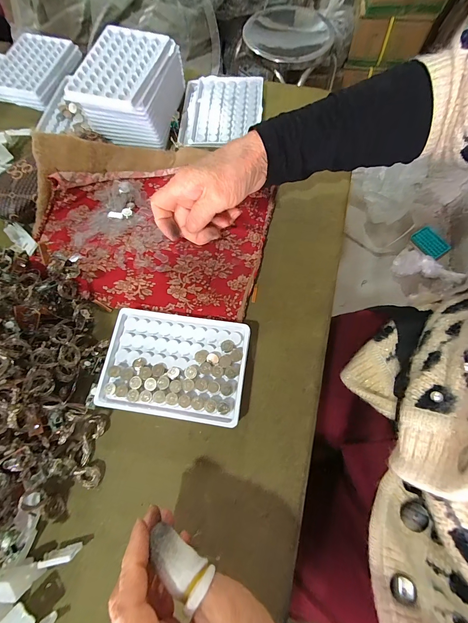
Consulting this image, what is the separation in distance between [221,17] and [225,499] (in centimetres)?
168.0

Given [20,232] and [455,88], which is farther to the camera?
[20,232]

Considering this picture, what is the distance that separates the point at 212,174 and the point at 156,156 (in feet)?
0.471

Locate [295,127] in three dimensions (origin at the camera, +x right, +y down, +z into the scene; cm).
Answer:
(5.5, -16.8, 25.8)

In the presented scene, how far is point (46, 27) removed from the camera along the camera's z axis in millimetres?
1229

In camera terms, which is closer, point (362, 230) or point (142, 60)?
point (142, 60)

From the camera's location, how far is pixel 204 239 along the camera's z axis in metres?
0.307

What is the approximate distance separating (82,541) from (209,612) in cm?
14.2

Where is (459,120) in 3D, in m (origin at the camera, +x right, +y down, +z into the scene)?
(0.198, -0.168, 0.254)

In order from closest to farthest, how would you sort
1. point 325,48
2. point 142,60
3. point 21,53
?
point 142,60 < point 21,53 < point 325,48

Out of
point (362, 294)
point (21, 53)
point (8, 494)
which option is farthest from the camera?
point (362, 294)

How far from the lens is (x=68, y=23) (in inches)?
47.83

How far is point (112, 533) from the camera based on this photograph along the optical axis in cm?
23.5

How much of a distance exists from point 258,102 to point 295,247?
22.8 cm

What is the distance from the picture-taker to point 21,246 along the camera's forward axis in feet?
1.034

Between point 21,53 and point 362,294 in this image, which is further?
point 362,294

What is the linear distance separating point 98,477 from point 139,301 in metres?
0.168

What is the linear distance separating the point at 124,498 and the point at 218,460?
88 mm

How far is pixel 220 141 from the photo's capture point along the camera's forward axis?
0.381 m

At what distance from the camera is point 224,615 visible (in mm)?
153

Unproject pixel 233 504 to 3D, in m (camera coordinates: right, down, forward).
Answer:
(-0.001, 0.170, 0.244)

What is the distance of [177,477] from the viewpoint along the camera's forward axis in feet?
0.819

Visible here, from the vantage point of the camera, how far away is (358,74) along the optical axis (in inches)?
54.04
